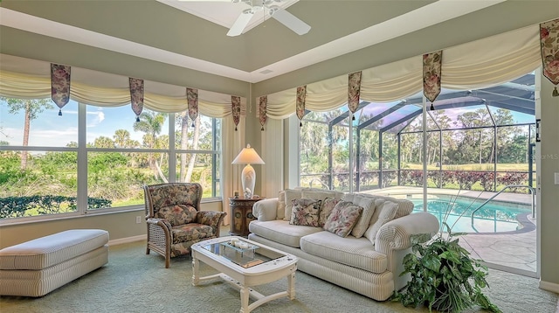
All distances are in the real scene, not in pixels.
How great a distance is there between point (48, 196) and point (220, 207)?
8.73ft

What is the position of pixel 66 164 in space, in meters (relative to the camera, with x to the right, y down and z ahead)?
(-3.07, 0.12, 4.10)

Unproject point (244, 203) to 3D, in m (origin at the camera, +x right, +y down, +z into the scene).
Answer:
(-0.56, 0.76, 4.61)

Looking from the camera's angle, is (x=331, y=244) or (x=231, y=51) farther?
(x=231, y=51)

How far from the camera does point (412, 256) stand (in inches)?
102

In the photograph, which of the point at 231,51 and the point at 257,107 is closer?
the point at 231,51

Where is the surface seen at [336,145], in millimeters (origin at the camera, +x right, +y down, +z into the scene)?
(987, -188, 4902)

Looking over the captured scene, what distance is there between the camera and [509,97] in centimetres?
334

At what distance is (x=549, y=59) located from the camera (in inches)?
106

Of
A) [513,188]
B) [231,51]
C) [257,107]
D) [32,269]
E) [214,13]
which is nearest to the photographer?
[32,269]

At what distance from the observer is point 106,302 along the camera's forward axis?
8.64 feet

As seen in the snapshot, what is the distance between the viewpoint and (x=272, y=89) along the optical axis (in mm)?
5602

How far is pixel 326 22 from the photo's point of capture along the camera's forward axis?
12.1 feet

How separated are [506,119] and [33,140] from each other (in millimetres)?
6063

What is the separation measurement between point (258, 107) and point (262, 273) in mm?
3983

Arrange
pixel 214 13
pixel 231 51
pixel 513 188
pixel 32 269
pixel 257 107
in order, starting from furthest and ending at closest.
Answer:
1. pixel 257 107
2. pixel 231 51
3. pixel 214 13
4. pixel 513 188
5. pixel 32 269

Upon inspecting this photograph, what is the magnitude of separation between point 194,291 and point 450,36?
13.1ft

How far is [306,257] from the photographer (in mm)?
3234

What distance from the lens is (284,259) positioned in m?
2.60

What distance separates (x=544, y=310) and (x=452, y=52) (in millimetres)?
2683

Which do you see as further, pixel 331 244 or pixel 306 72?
pixel 306 72

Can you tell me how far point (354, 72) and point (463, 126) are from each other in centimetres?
164

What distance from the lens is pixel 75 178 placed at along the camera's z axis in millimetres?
4172
